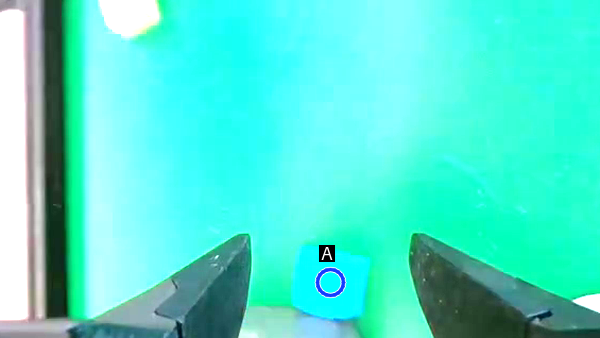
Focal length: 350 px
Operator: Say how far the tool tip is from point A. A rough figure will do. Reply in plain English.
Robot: Right now, point A is 7 cm from the gripper tips.
